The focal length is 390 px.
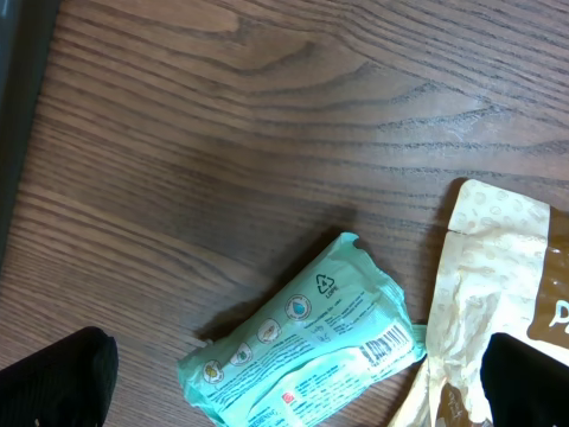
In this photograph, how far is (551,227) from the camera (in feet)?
0.584

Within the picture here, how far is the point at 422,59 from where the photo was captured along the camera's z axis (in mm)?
187

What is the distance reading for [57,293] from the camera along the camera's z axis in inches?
9.40

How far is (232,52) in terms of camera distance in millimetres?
198

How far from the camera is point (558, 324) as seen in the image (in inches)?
6.60

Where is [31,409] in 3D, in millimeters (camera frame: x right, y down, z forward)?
(-46, 36, 70)

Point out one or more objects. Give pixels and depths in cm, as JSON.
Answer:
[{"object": "teal packet", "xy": [305, 344], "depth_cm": 19.5}]

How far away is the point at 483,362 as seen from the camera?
96mm

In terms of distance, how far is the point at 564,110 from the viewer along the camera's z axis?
0.183 metres

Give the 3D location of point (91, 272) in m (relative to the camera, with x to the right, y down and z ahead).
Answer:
(-0.115, 0.035, 0.233)

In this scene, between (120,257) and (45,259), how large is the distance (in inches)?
1.90

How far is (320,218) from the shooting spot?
8.23 inches

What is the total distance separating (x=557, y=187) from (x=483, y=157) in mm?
41

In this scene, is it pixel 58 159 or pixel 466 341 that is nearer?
pixel 466 341

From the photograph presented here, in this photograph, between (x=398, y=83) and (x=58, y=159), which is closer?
(x=398, y=83)

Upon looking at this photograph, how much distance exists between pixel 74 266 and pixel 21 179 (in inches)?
2.29

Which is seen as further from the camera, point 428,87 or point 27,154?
point 27,154

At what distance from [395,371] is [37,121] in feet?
0.788
